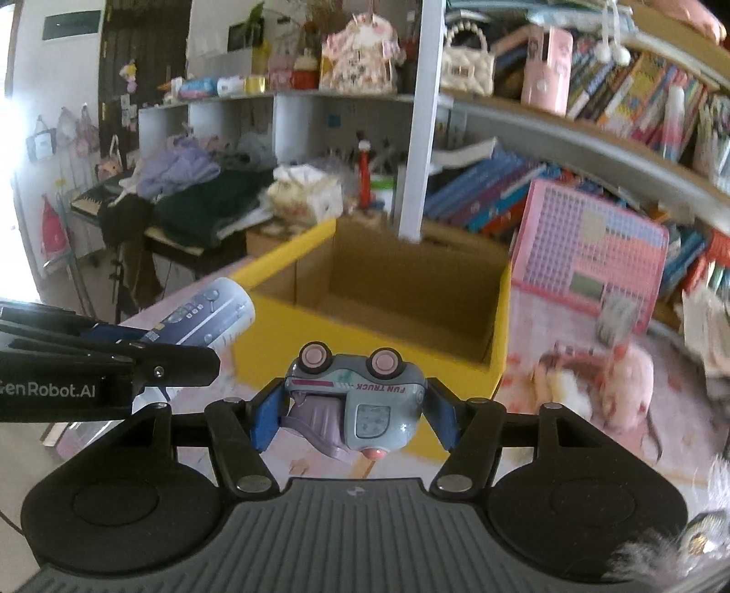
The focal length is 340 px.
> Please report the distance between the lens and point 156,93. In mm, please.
1270 mm
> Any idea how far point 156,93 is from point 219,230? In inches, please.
54.5 in
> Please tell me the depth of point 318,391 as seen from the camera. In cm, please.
12.1 cm
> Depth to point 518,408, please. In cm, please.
33.7 cm
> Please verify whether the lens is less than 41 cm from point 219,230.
No
